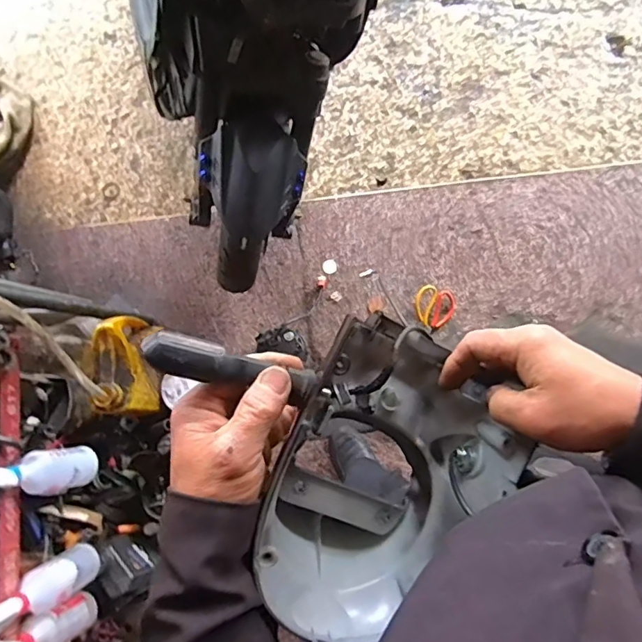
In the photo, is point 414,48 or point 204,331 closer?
point 204,331

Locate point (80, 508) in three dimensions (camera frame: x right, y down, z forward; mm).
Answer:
(-549, 428, 1205)

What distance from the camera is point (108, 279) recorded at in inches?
56.44

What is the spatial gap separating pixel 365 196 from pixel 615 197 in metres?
0.722

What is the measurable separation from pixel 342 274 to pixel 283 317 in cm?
20.2

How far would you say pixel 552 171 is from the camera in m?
1.446

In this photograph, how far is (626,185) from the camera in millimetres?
1439

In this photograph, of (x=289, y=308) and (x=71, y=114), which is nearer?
(x=289, y=308)

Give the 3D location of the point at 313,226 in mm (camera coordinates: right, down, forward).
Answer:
(-22, -265, 1428)

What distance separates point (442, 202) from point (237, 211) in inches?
26.52

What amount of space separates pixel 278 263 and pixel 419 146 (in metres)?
0.539

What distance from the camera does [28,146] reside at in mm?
1509

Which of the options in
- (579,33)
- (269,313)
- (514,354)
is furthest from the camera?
(579,33)

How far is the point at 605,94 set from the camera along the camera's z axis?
1.484 metres

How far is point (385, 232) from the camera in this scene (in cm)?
141.9

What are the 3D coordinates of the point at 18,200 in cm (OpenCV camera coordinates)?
(-86.4, -34.6, 149.2)

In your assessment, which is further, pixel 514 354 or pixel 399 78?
pixel 399 78

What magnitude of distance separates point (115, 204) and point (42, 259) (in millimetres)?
250

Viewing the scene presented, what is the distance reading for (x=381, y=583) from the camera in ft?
1.179

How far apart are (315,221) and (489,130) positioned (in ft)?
1.917

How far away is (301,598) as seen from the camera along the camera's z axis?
13.27 inches

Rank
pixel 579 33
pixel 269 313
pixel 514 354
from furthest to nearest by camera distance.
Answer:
1. pixel 579 33
2. pixel 269 313
3. pixel 514 354

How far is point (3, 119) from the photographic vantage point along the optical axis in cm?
146.4
